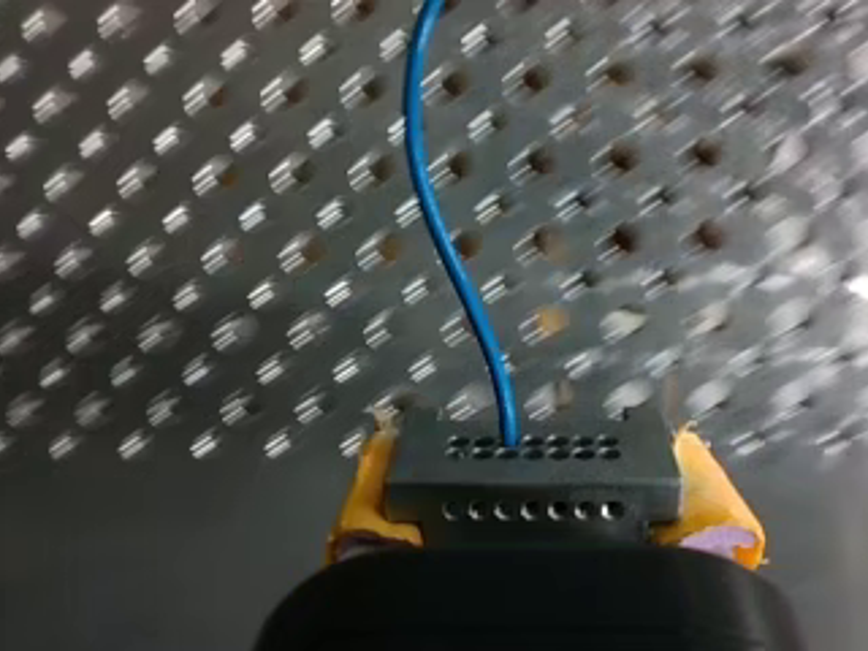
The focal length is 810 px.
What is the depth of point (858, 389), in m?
0.20
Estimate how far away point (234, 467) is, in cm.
21.5
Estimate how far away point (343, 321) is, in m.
0.21
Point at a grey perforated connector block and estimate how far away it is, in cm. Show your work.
Position in the image: (573, 489)
Edge pixels: (388, 479), (679, 475)
Apparent span = √((679 − 388)² + (479 − 475)²) = 291 px
Actual span ≈ 3.9 cm
Distance = focal length × actual span ÷ apparent span = 810 × 3.9 ÷ 291 = 10.9 cm
